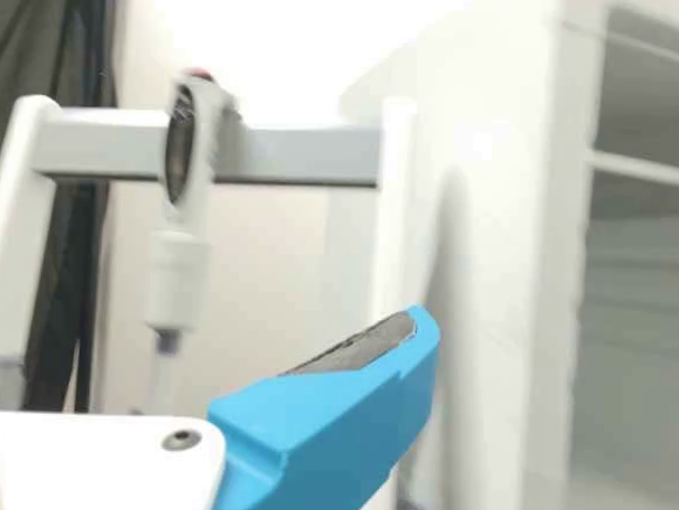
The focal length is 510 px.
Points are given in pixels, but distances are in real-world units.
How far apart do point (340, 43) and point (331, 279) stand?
74.4 cm

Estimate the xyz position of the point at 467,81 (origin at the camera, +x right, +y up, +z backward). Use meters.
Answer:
(0.089, 0.120, -0.354)

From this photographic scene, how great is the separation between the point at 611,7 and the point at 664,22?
0.147 feet

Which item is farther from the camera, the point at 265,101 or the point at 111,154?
the point at 265,101

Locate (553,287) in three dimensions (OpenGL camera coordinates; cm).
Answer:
(12.0, -1.8, -28.6)

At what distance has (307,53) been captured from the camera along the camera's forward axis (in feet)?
3.75

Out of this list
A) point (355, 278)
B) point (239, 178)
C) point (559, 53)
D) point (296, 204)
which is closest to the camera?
point (559, 53)

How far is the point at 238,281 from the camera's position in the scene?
45.48 inches

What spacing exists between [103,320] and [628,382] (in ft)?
3.47

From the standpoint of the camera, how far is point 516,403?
0.943ft

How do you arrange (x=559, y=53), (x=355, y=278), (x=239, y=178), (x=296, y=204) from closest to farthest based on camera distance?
(x=559, y=53) < (x=239, y=178) < (x=355, y=278) < (x=296, y=204)

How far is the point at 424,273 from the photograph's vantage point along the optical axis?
0.39m

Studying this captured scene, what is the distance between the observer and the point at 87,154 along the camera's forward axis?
370 mm

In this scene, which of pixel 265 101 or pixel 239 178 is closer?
pixel 239 178

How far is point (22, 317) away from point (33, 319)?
897 mm

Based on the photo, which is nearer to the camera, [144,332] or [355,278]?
[355,278]

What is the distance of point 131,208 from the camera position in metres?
1.19

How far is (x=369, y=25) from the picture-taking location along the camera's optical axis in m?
1.11

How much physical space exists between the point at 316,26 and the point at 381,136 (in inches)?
35.93

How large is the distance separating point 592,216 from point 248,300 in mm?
763

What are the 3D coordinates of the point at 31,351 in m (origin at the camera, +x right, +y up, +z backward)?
(-0.684, -0.213, -1.156)

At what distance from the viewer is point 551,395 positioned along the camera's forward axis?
288mm

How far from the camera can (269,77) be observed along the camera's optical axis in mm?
1162
